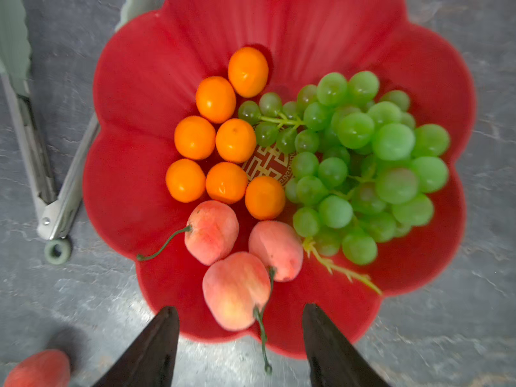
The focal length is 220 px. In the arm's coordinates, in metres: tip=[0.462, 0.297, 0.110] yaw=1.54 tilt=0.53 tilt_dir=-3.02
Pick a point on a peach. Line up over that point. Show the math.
Peach: pixel (233, 291)
Going straight down, the gripper lands at: (242, 287)
Offset right in the image ~ -0.005 m
Offset up in the image ~ -0.002 m
Image right, in the arm's axes = (cos(yaw), sin(yaw)) = (cos(1.54), sin(1.54)) = (0.031, 1.000)
Image up, in the arm's axes = (-sin(yaw), cos(yaw)) = (-1.000, 0.031)
Move = offset right * image right + offset up * image up = -0.005 * (0.031, 1.000) + (-0.002) * (-1.000, 0.031) = (0.002, -0.005) m
New position = tip + move = (0.462, 0.297) + (0.002, -0.005) = (0.464, 0.292) m
Distance to move = sqrt(0.002**2 + (-0.005)**2) = 0.005 m
Already lined up (within 0.02 m)? 0.005 < 0.02, so yes
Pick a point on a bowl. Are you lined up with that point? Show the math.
Bowl: pixel (144, 84)
Going straight down, the gripper lands at: (242, 287)
Offset right in the image ~ -0.075 m
Offset up in the image ~ 0.132 m
Image right, in the arm's axes = (cos(yaw), sin(yaw)) = (cos(1.54), sin(1.54)) = (0.031, 1.000)
Image up, in the arm's axes = (-sin(yaw), cos(yaw)) = (-1.000, 0.031)
Move = offset right * image right + offset up * image up = -0.075 * (0.031, 1.000) + 0.132 * (-1.000, 0.031) = (-0.134, -0.071) m
New position = tip + move = (0.462, 0.297) + (-0.134, -0.071) = (0.328, 0.226) m
Distance to move = sqrt((-0.134)**2 + (-0.071)**2) = 0.152 m
Lined up (within 0.02 m)? 0.152 >= 0.02, so no
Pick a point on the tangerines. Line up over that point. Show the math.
Tangerines: pixel (234, 141)
Going straight down, the gripper lands at: (242, 287)
Offset right in the image ~ -0.007 m
Offset up in the image ~ 0.090 m
Image right, in the arm's axes = (cos(yaw), sin(yaw)) = (cos(1.54), sin(1.54)) = (0.031, 1.000)
Image up, in the arm's axes = (-sin(yaw), cos(yaw)) = (-1.000, 0.031)
Move = offset right * image right + offset up * image up = -0.007 * (0.031, 1.000) + 0.090 * (-1.000, 0.031) = (-0.090, -0.004) m
New position = tip + move = (0.462, 0.297) + (-0.090, -0.004) = (0.372, 0.293) m
Distance to move = sqrt((-0.090)**2 + (-0.004)**2) = 0.090 m
Already lined up (within 0.02 m)? 0.090 >= 0.02, so no
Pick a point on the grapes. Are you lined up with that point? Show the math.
Grapes: pixel (372, 151)
Going straight down, the gripper lands at: (242, 287)
Offset right in the image ~ 0.077 m
Offset up in the image ~ 0.074 m
Image right, in the arm's axes = (cos(yaw), sin(yaw)) = (cos(1.54), sin(1.54)) = (0.031, 1.000)
Image up, in the arm's axes = (-sin(yaw), cos(yaw)) = (-1.000, 0.031)
Move = offset right * image right + offset up * image up = 0.077 * (0.031, 1.000) + 0.074 * (-1.000, 0.031) = (-0.072, 0.079) m
New position = tip + move = (0.462, 0.297) + (-0.072, 0.079) = (0.390, 0.376) m
Distance to move = sqrt((-0.072)**2 + 0.079**2) = 0.107 m
Lined up (within 0.02 m)? 0.107 >= 0.02, so no
